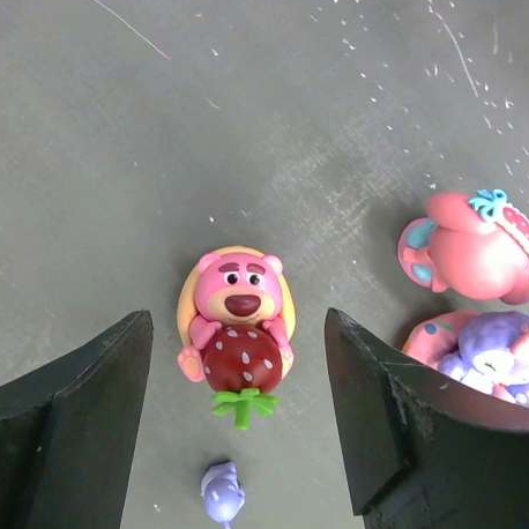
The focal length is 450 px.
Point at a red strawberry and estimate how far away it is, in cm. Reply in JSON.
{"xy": [241, 356], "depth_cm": 16.6}
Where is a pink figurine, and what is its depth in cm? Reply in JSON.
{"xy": [475, 246], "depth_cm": 17.6}
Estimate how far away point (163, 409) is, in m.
0.217
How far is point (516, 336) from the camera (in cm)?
17.9
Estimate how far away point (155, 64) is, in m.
0.210
